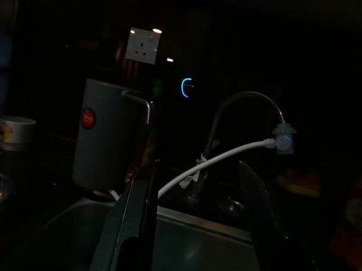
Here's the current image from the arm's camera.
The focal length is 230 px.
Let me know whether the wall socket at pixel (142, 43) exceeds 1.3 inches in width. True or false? True.
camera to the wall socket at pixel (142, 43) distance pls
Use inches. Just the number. 23.6
